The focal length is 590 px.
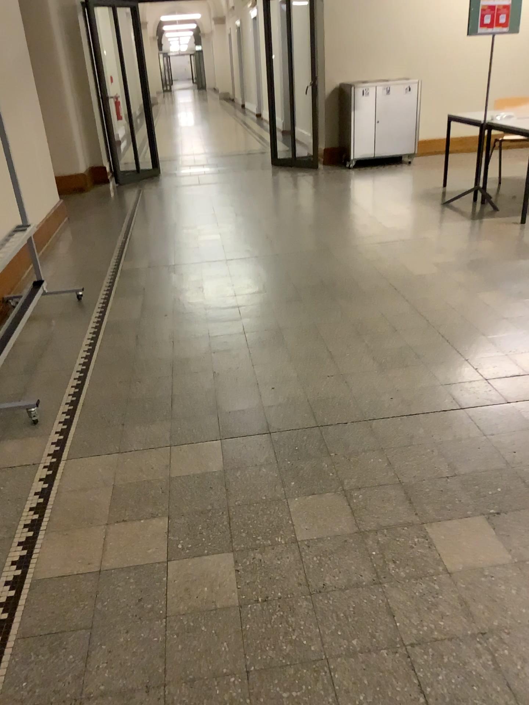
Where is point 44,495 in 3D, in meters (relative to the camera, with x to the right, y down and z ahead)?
(-0.78, 0.53, 2.08)

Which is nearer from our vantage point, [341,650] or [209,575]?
[341,650]

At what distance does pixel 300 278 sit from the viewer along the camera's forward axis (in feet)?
13.0

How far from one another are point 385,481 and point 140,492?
86 centimetres

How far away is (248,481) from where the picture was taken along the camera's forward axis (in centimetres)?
210

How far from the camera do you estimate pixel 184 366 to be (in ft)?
9.61

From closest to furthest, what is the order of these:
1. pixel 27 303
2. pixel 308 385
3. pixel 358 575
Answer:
1. pixel 358 575
2. pixel 308 385
3. pixel 27 303

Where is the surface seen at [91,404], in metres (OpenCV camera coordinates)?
(-0.78, 0.27, 2.64)

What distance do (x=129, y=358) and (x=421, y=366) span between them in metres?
1.47

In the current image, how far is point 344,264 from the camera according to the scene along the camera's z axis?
13.6 feet

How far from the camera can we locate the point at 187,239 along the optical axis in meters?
4.93

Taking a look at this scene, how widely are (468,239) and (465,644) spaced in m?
3.58

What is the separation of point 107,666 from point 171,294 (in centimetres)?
263

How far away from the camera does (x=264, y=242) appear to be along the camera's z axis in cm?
473

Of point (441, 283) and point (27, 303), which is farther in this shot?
point (441, 283)

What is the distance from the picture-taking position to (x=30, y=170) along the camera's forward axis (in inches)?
148

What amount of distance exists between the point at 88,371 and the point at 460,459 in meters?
1.81

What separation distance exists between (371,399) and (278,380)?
46 cm

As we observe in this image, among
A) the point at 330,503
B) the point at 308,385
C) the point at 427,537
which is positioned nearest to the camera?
the point at 427,537

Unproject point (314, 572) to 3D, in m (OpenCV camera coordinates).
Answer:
(0.15, 0.66, 1.70)

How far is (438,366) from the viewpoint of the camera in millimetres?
2742

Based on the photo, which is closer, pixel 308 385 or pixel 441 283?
pixel 308 385

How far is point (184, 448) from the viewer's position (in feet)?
7.56
